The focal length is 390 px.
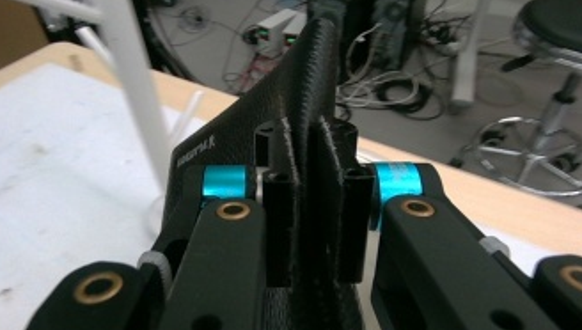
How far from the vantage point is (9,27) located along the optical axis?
1.56 m

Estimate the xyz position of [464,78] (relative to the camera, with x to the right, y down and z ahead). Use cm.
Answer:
(66.3, -33.1, 152.1)

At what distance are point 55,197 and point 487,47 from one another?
1936mm

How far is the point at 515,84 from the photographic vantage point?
1.61 m

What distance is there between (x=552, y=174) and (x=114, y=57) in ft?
4.28

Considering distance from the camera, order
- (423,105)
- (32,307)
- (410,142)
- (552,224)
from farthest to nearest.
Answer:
(423,105) > (410,142) > (552,224) > (32,307)

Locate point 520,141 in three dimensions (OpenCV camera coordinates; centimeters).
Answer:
(73.4, -7.6, 127.0)

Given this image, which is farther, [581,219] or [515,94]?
[515,94]

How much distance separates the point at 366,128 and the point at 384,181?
1.38 m

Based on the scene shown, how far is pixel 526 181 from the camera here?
1166mm

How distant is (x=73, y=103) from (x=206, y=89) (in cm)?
16.8

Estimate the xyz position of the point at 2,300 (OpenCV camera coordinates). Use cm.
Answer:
(-22.5, 10.6, 28.5)

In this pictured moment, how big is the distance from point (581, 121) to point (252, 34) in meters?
1.38

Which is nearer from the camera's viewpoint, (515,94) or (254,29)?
(515,94)

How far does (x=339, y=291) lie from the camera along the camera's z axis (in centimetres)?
10.2

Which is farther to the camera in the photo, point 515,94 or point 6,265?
point 515,94

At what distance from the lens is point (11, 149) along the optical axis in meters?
0.41

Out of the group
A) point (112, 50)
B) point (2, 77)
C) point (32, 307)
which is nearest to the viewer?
point (112, 50)

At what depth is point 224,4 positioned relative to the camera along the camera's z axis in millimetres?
2266

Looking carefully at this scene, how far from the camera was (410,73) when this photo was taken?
1681 millimetres

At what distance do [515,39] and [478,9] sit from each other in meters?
0.74

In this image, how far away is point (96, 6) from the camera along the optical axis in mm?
198

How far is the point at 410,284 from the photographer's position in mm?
66
